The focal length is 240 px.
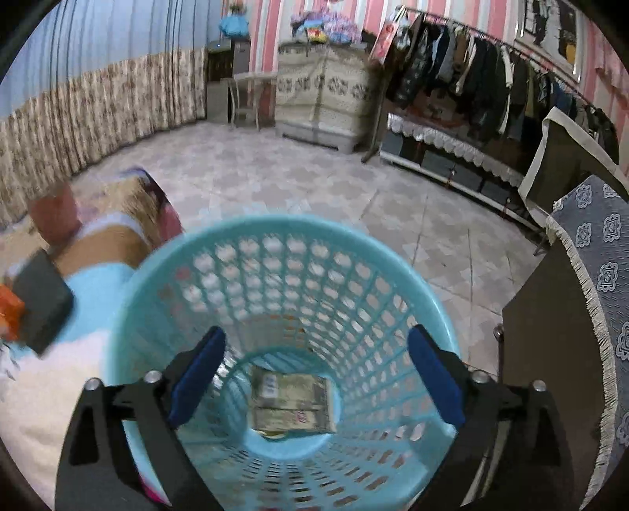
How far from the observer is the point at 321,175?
1446 mm

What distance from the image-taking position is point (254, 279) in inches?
10.22

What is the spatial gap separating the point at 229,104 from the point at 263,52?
2.326 ft

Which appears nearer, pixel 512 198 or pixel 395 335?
pixel 395 335

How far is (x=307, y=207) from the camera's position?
1.170 metres

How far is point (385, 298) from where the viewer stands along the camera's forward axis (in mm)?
220

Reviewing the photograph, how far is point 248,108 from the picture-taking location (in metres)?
2.163

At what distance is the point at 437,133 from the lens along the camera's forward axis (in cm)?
143.7

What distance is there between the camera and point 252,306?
0.923 ft

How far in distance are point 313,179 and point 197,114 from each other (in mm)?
2066

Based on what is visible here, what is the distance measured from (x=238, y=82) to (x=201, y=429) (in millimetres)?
2705

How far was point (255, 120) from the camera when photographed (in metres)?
2.195

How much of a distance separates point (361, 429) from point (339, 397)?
8.5cm

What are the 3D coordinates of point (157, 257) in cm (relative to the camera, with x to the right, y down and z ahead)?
(-13.0, 0.0, 16.9)

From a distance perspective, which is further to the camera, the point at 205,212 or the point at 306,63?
the point at 306,63

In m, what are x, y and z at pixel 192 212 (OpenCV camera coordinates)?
(-0.596, -0.221, 1.050)

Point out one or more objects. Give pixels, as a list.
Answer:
- turquoise mesh basket (377, 275)

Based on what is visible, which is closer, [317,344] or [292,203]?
[317,344]
